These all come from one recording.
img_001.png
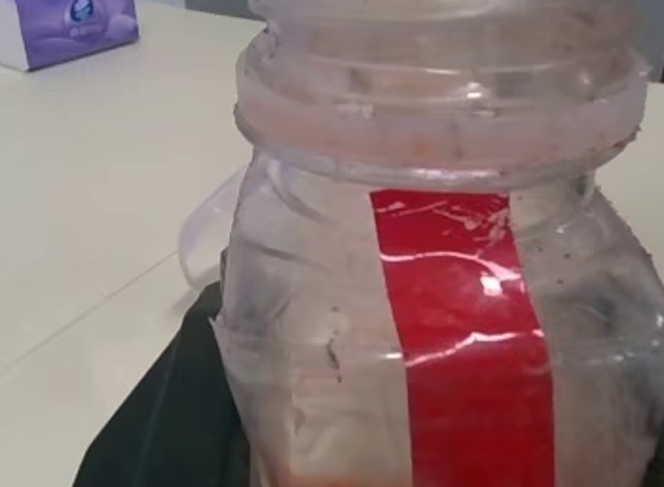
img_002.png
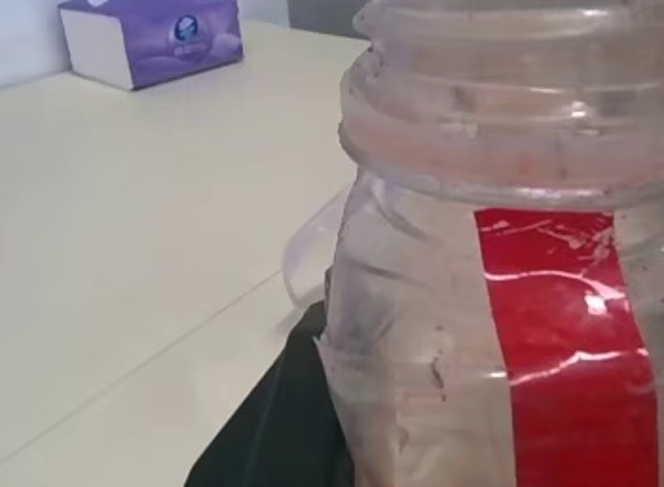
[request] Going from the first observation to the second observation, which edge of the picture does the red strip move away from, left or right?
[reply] left
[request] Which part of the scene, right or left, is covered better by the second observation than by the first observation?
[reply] left
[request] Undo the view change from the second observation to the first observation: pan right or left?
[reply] left
